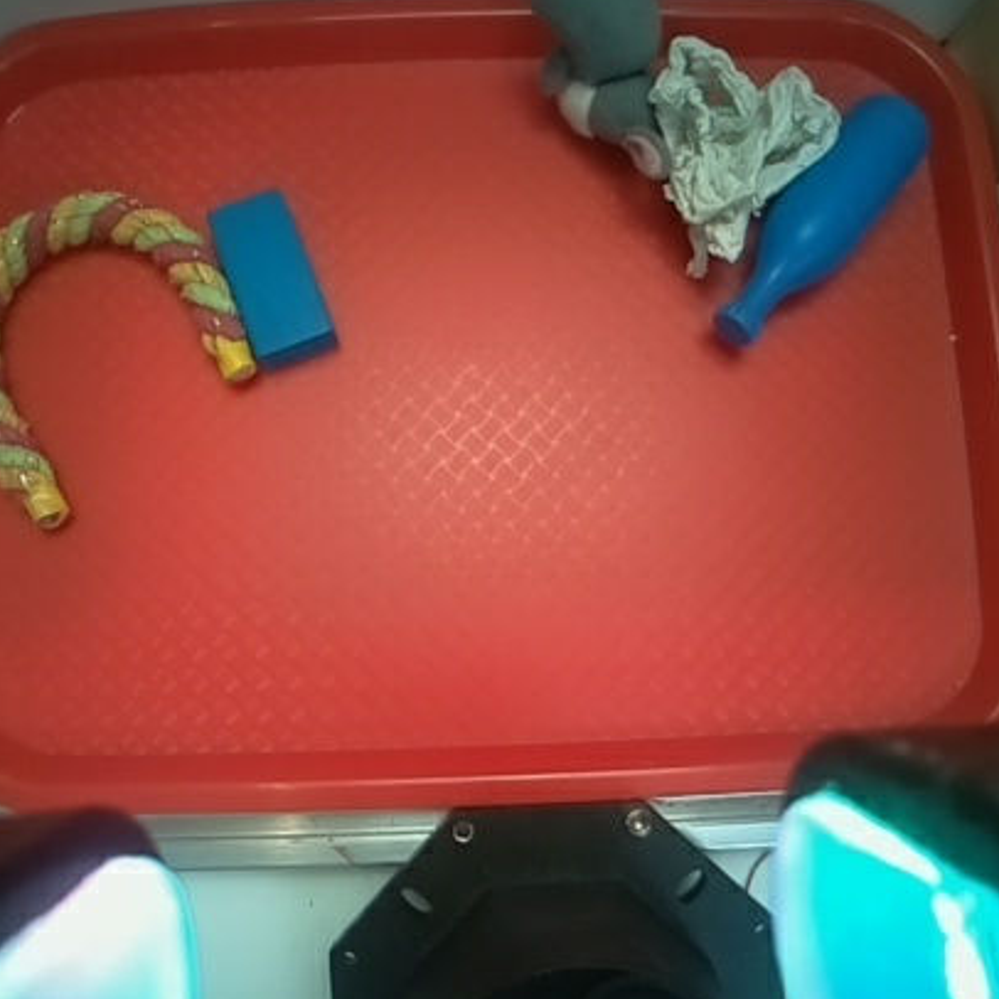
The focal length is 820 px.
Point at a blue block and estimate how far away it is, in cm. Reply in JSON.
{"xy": [274, 276], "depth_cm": 30.4}
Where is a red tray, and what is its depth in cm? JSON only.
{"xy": [483, 682], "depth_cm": 30.2}
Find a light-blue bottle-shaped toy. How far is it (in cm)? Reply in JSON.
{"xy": [827, 215], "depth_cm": 29.6}
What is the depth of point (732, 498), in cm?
31.1
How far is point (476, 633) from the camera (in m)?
0.30
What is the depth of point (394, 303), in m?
0.31
